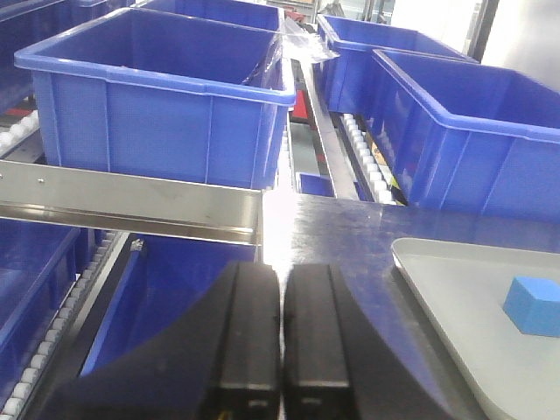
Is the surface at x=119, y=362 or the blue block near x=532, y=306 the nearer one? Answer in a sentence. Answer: The closer one is the surface at x=119, y=362.
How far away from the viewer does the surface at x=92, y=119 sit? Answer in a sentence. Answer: That's 57.3 centimeters.
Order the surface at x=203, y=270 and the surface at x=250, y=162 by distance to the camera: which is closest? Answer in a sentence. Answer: The surface at x=250, y=162 is nearer the lens.
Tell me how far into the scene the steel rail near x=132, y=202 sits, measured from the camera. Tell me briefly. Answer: Maybe 62.6 centimeters.
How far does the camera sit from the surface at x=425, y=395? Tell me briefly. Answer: 7.0 centimeters, roughly.
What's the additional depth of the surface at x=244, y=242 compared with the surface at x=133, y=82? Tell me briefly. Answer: Close to 13.3 centimeters.
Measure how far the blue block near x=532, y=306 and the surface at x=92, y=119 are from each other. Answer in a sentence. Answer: My estimate is 53.1 centimeters.
